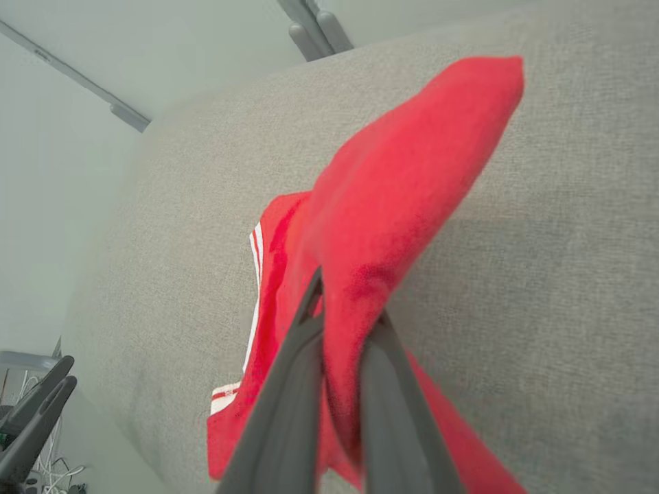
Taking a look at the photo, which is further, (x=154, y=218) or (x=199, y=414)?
(x=154, y=218)

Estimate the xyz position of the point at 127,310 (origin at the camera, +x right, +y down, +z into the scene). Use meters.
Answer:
(-0.229, 0.072, 0.379)

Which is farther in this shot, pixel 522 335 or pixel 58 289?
pixel 58 289

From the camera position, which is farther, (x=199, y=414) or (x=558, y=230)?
(x=199, y=414)

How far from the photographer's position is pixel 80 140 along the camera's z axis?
1.106m

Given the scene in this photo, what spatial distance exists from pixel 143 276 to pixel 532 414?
37.9 cm

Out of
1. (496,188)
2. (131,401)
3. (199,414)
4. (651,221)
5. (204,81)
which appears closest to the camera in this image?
(651,221)

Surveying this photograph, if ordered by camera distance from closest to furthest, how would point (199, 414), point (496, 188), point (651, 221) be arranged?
point (651, 221)
point (496, 188)
point (199, 414)

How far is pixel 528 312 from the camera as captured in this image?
16.3 cm

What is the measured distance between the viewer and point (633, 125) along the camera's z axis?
0.169m

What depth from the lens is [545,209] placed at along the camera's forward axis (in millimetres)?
175

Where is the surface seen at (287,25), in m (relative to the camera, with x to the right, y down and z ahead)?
(-0.083, -0.436, 0.655)

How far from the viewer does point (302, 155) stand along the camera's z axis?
0.291 meters

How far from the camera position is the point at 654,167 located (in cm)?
15.7

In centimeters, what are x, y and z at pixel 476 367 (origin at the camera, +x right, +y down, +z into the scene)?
(7.3, 6.0, 16.8)

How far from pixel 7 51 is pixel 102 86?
0.252 meters

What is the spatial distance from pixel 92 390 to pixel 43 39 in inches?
42.54

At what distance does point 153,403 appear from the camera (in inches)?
12.41

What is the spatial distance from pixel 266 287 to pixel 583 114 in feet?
0.715

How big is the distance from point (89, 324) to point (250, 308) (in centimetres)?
31.3

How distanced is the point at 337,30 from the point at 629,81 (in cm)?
58.4

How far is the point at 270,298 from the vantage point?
23.4 cm

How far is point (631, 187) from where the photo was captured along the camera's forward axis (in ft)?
0.521
